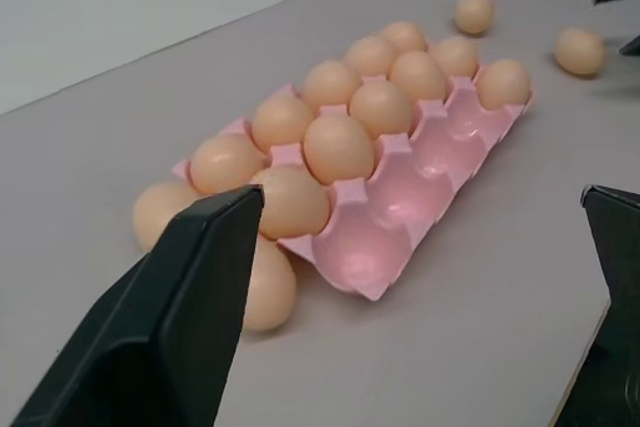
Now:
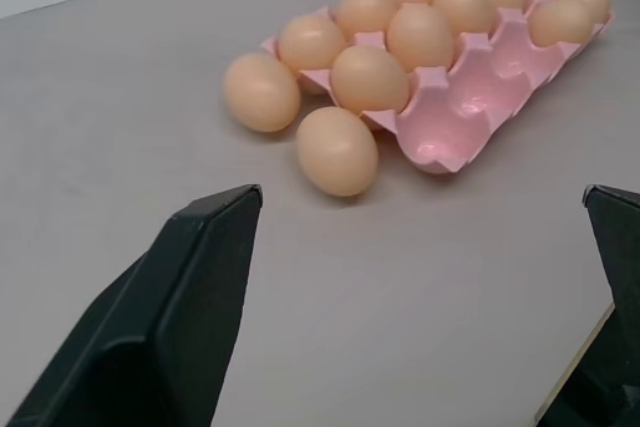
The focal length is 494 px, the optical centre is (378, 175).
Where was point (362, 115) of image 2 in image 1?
[278, 243]
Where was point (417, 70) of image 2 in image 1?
[335, 184]
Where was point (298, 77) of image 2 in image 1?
hidden
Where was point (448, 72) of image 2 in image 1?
[368, 181]
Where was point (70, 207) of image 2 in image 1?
out of view
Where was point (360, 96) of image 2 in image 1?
[275, 222]
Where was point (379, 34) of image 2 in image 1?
[295, 146]
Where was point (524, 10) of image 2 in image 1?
[445, 100]
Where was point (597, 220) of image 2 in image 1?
on the gripper
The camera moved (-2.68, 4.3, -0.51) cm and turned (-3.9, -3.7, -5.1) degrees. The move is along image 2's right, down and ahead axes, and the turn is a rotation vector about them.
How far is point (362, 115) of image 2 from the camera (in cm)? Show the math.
In image 1: (278, 243)
Lens distortion: small
Corrected for the turn = (278, 243) rotated by (3.9, 3.7, 5.1) degrees = (307, 201)
Shift in y = 201 − 115 = 86 px
Pixels from centre = 201 − 175 = 26 px
Depth = (focal length × move down − pixels from centre × move ahead) / shift = (494 × 4.3 − 26 × (-0.51)) / 86 = (2124.2 − (-13.26)) / 86 = 2137.46 / 86 = 24.9 cm
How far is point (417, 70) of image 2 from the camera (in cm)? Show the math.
In image 1: (335, 184)
Lens distortion: small
Corrected for the turn = (335, 184) rotated by (3.9, 3.7, 5.1) degrees = (368, 148)
Shift in y = 148 − 70 = 78 px
Pixels from centre = 148 − 175 = -27 px
Depth = (focal length × move down − pixels from centre × move ahead) / shift = (494 × 4.3 − (-27) × (-0.51)) / 78 = (2124.2 − 13.77) / 78 = 2110.43 / 78 = 27.1 cm
